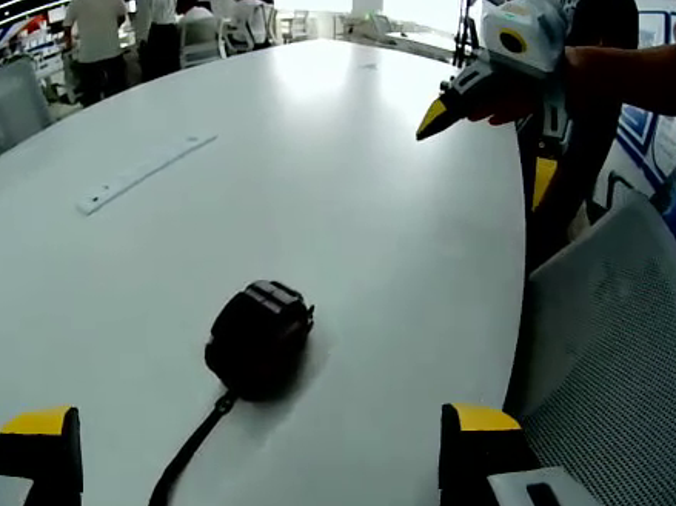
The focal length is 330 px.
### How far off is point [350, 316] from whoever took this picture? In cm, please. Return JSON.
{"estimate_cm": 30.9}

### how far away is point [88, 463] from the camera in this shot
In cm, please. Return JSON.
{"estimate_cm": 16.4}

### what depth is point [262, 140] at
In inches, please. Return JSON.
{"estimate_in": 21.8}

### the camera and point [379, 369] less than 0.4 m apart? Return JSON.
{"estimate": true}

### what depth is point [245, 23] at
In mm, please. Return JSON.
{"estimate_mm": 2511}

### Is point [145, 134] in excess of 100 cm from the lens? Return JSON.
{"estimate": false}

